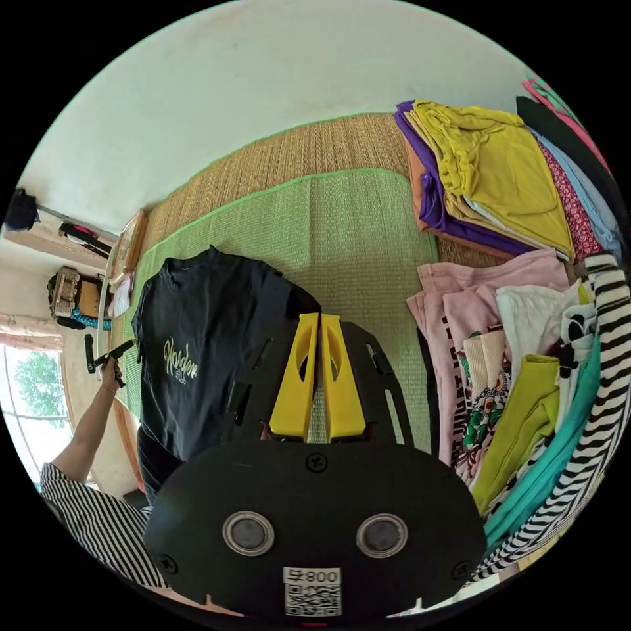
Prompt: Tell me the distance from the viewpoint to the point at <177, 295>. I need it in inches.
Response: 17.9

Prompt: How far away from the viewer does the point at <175, 434> sit (inches)?
Response: 17.1

Prompt: Determine whether the point at <449, 451> or the point at <455, 258> is closer to the camera.
Response: point at <449, 451>

Prompt: Distance of the point at <339, 267> from the lens (inches)?
Response: 12.9

Prompt: What depth would a depth sensor at the camera report for the point at <473, 302> (inches)?
Response: 8.3

Prompt: Estimate depth: the point at <401, 297>. I need it in inches.
Response: 11.3

Prompt: I'd like to know the distance between the point at <473, 302> and the point at <175, 434>. I need it in inches.
Response: 33.3

